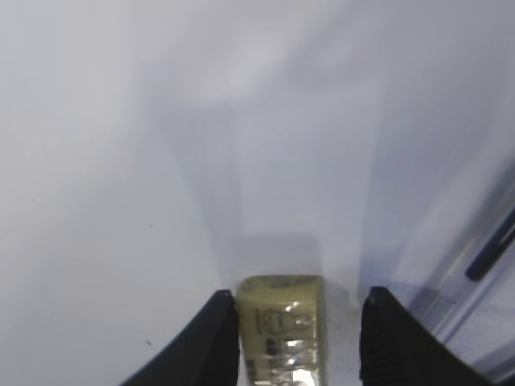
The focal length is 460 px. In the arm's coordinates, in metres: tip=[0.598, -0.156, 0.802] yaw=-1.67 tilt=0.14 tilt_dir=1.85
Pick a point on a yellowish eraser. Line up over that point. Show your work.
Yellowish eraser: pixel (281, 337)
Where the gripper would land: (296, 302)
Offset right in the picture ≈ -0.003 m
Offset up in the picture ≈ -0.007 m
Picture right, in the arm's axes = (cos(yaw), sin(yaw)) = (cos(-1.67), sin(-1.67)) = (-0.099, -0.995)
Picture up, in the arm's axes = (-sin(yaw), cos(yaw)) = (0.995, -0.099)
Move = offset right × picture right + offset up × picture up = -0.003 × (-0.099, -0.995) + (-0.007) × (0.995, -0.099) = (-0.007, 0.004) m
Goal = tip + move = (0.598, -0.156) + (-0.007, 0.004) = (0.591, -0.152) m
Length of the move = √((-0.007)² + 0.004²) = 0.008 m
Already lined up (within 0.02 m)? 0.008 < 0.02, so yes
